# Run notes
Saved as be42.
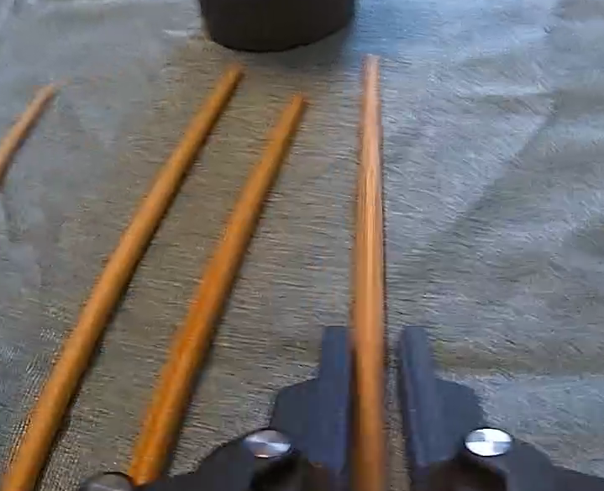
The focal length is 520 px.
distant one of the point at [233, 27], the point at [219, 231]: point at [233, 27]
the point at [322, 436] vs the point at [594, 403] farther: point at [594, 403]
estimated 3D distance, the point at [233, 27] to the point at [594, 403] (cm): 18.9
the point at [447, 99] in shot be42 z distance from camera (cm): 17.7
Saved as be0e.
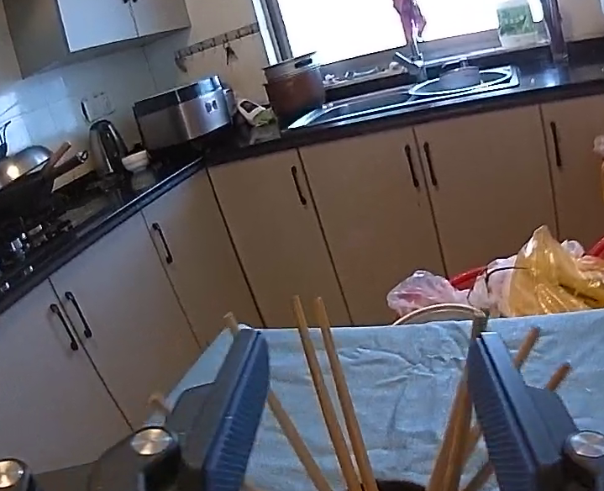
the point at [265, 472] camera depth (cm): 44.8
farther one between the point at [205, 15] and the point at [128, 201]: point at [205, 15]
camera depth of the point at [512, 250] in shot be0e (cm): 146.2
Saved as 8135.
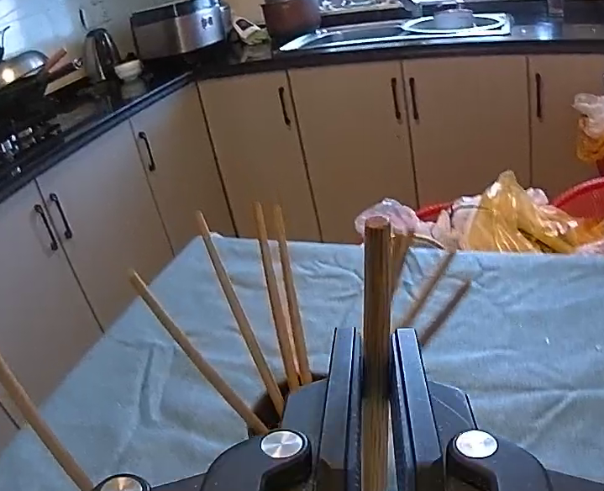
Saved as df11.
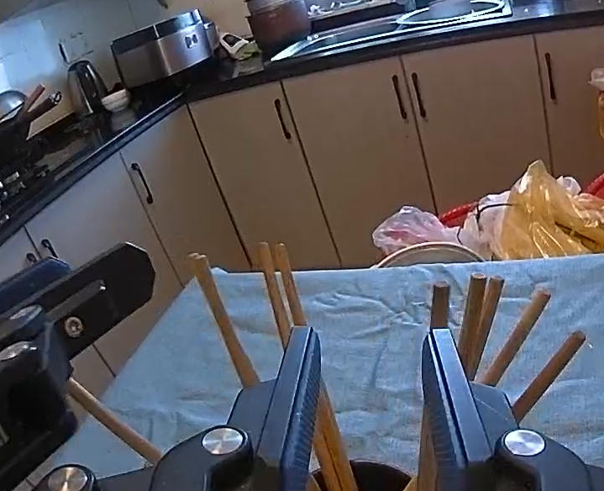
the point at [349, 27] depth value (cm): 167.7
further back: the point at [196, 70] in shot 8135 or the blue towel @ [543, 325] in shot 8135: point at [196, 70] in shot 8135
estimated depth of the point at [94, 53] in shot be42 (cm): 23.0
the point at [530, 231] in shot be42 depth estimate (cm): 14.1
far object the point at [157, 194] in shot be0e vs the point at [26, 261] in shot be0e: point at [157, 194] in shot be0e
